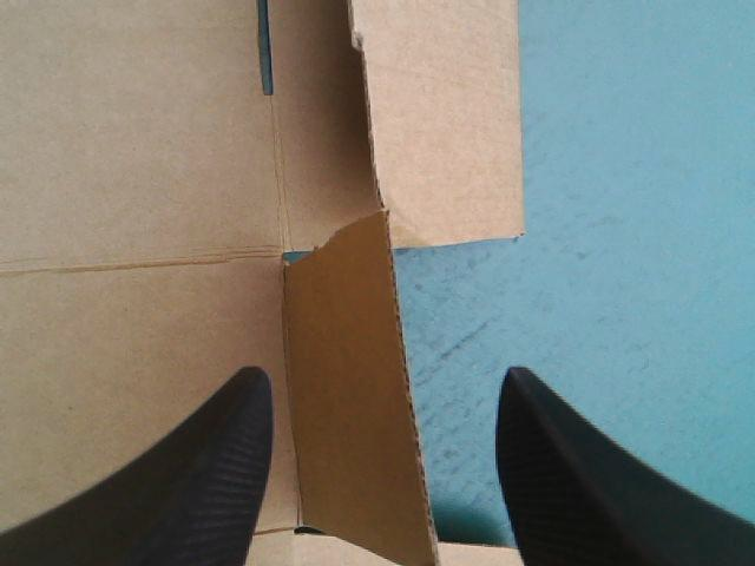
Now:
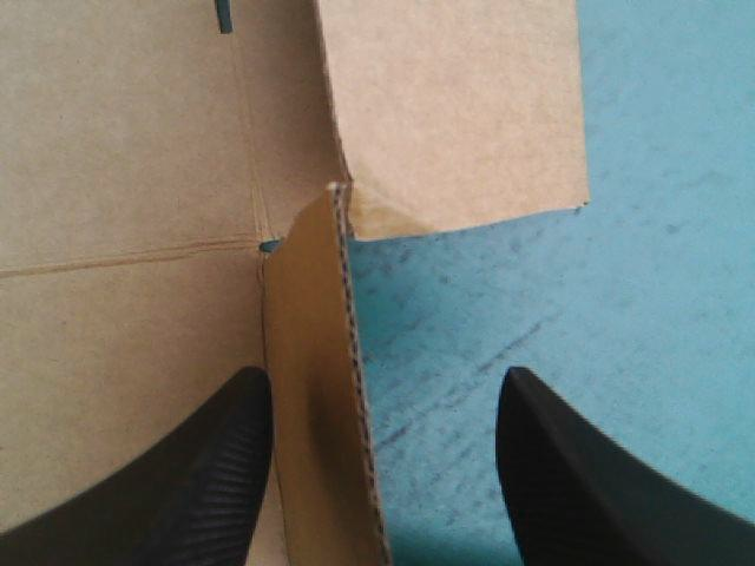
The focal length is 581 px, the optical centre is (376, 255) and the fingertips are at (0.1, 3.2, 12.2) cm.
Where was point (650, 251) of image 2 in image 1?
[566, 271]
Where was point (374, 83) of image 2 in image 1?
[397, 145]
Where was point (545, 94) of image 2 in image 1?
[498, 155]
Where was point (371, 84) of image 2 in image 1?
[395, 145]
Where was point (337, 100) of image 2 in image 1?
[376, 155]
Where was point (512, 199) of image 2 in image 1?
[476, 227]
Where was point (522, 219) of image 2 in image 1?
[478, 243]
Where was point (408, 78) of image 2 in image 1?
[417, 142]
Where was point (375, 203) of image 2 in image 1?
[396, 223]
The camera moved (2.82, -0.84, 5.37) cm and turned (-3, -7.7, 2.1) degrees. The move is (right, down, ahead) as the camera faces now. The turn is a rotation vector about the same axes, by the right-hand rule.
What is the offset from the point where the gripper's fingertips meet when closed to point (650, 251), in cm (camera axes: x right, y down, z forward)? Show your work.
In image 1: (566, 271)
Lens distortion: small, but there's too little parallax to triangulate reliably
Depth: about 18.7 cm
Right of the camera = (x - centre x) * depth / focal length = (650 - 376) * 18.7 / 581 = 8.8 cm
Down from the camera = (y - centre y) * depth / focal length = (251 - 255) * 18.7 / 581 = -0.1 cm
From the fingertips = (right, down, depth) - fingertips = (8.8, -0.1, 18.7) - (0.1, 3.2, 12.2) = (8.7, -3.3, 6.5) cm
Between the fingers? no
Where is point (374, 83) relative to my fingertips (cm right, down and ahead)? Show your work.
In image 1: (397, 145)
Lens distortion: small
With the camera's turn undone = (397, 145) rotated by (3, 7.7, -2.1) degrees = (472, 109)
Disparity in x = 472 - 374 = 98 px
Pixels from centre = 472 - 376 = 96 px
Depth = (focal length * move right - pixels from centre * move ahead) / disparity = (581 * 2.82 - 96 * 5.37) / 98 = (1638.42 - 515.52) / 98 = 1122.9 / 98 = 11.5 cm
Right of the camera = (x - centre x) * depth / focal length = (374 - 376) * 11.5 / 581 = 0.0 cm
Down from the camera = (y - centre y) * depth / focal length = (83 - 255) * 11.5 / 581 = -3.4 cm
From the fingertips = (right, down, depth) - fingertips = (0.0, -3.4, 11.5) - (0.1, 3.2, 12.2) = (-0.1, -6.6, -0.7) cm
Between the fingers? no
